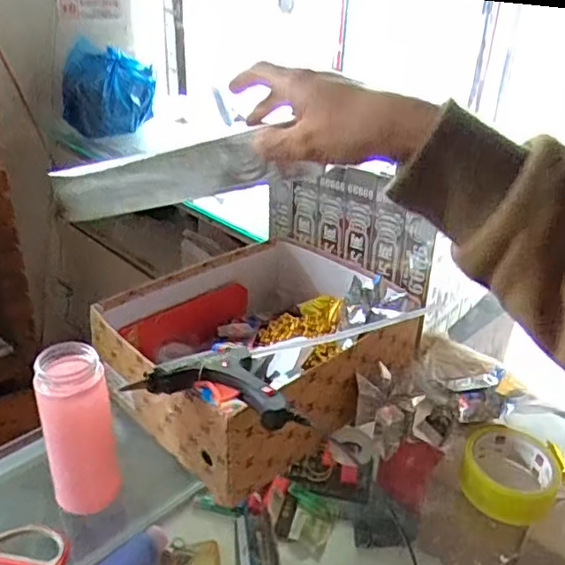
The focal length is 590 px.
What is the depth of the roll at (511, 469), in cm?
61.6
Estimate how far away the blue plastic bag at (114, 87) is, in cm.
157.5
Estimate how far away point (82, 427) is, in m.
0.521
